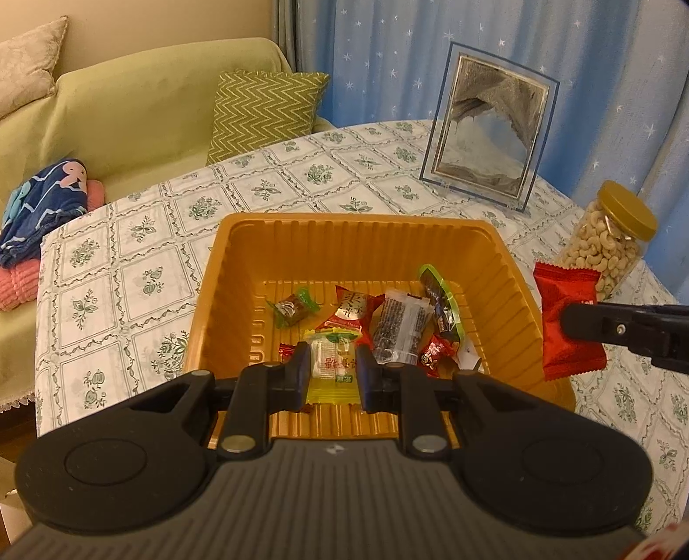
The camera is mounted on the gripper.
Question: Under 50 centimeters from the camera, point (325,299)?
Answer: Yes

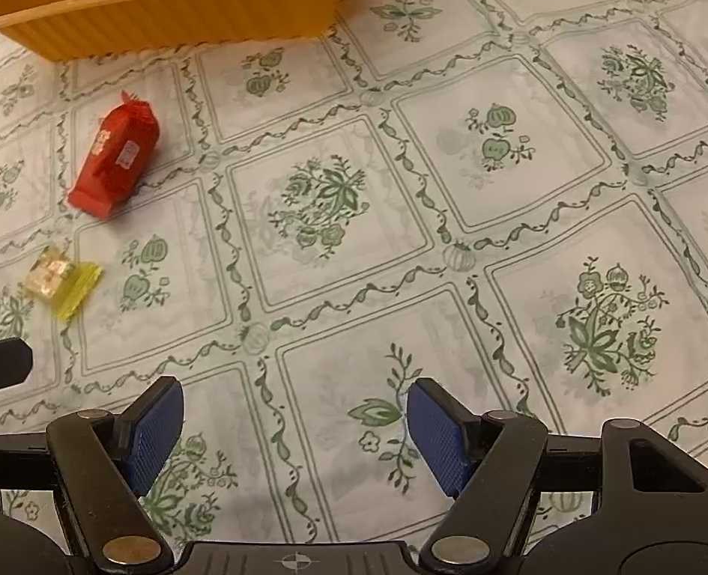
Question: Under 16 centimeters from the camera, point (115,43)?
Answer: No

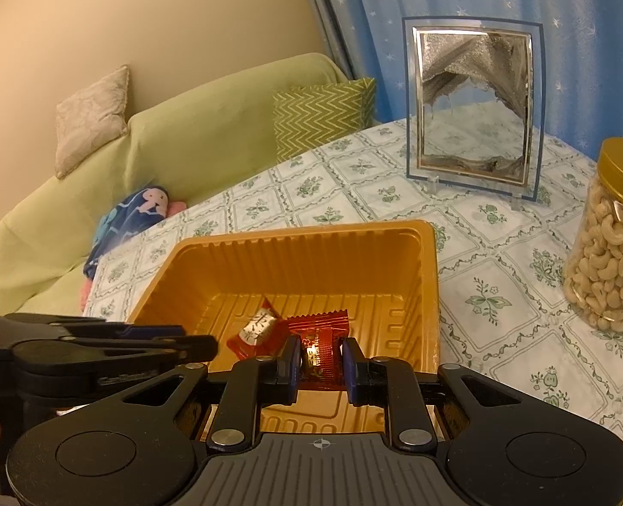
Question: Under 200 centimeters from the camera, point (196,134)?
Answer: Yes

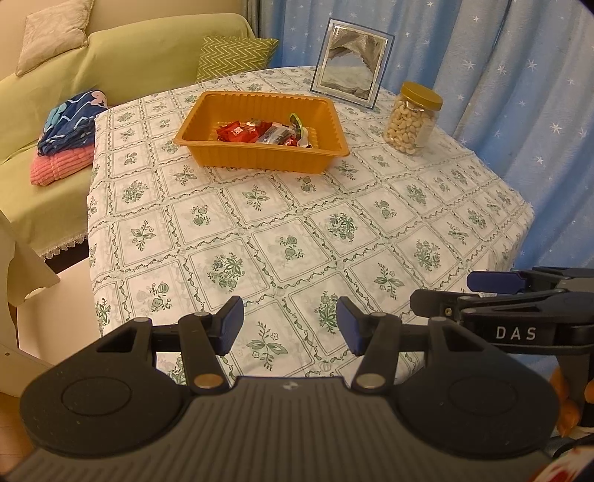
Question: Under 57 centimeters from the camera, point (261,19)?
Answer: No

